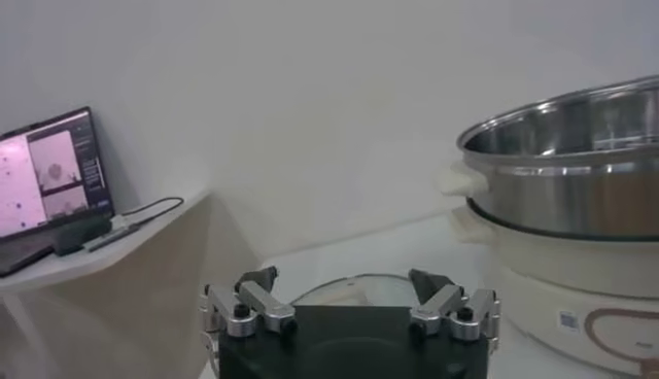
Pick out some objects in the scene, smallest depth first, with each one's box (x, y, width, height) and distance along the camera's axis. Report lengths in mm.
- white electric steamer pot: [439, 77, 220, 301]; 267 mm
- laptop: [0, 108, 114, 169]; 758 mm

